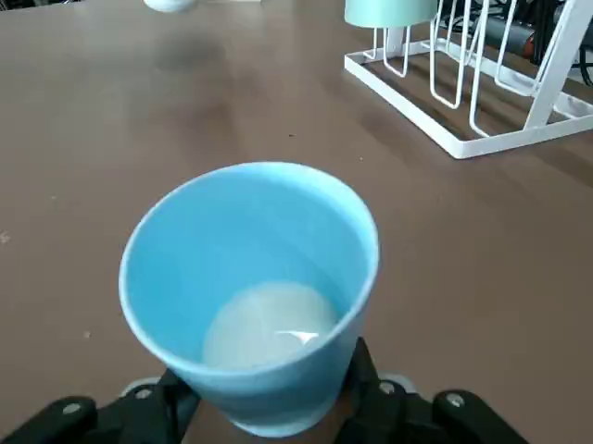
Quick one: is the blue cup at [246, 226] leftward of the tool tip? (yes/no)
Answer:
Yes.
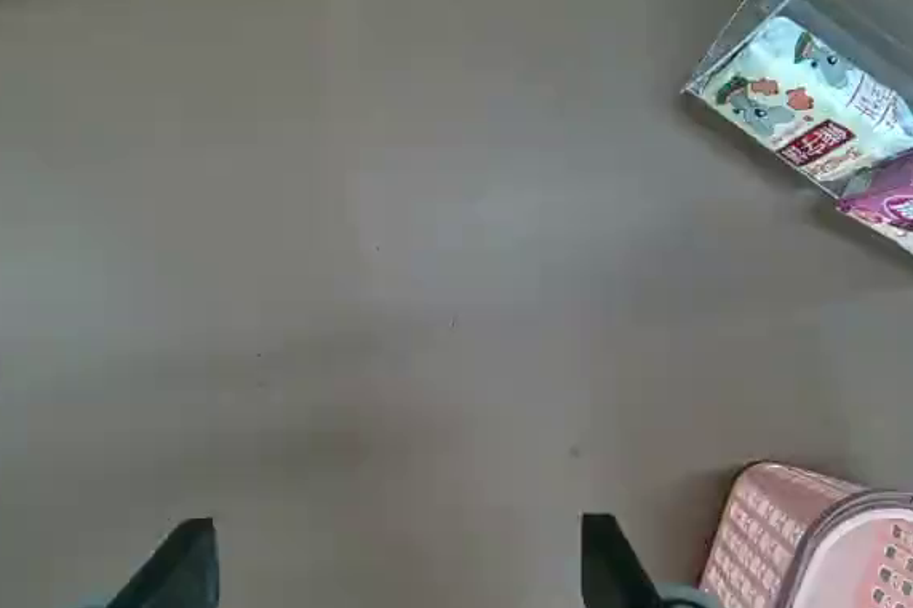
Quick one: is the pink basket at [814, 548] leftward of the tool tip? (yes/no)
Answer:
No.
